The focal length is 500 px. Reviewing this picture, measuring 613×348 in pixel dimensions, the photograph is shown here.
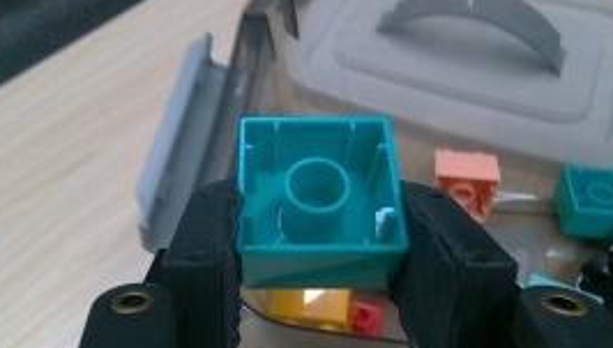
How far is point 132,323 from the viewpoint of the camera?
6.4 cm

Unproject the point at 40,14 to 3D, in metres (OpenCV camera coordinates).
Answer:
(-0.813, -0.486, 1.493)

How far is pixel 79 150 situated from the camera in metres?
0.329

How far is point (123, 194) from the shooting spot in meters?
0.305

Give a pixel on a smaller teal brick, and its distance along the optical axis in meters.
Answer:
(598, 199), 0.261 meters

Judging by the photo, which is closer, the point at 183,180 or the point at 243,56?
the point at 183,180

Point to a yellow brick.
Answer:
(312, 307)

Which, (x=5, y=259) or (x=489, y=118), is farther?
(x=489, y=118)

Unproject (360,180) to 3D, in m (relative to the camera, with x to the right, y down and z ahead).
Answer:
(0.014, 0.002, 0.129)

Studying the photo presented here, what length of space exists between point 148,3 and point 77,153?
0.166 metres

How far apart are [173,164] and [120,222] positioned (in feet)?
0.489

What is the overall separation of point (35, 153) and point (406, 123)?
0.814ft

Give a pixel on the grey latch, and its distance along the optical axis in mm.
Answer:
(171, 139), 166 mm

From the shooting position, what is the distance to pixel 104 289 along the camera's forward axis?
26.7cm

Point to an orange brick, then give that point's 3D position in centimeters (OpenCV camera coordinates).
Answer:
(466, 178), at (8.0, 0.3, 25.9)

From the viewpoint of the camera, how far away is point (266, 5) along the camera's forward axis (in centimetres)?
19.9

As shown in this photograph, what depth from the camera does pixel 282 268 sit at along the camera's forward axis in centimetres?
10.0

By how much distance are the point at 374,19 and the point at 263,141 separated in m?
0.122

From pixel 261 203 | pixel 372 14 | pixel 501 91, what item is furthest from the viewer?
pixel 501 91

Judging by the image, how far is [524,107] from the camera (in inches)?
12.32

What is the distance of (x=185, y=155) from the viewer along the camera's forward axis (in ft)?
0.546
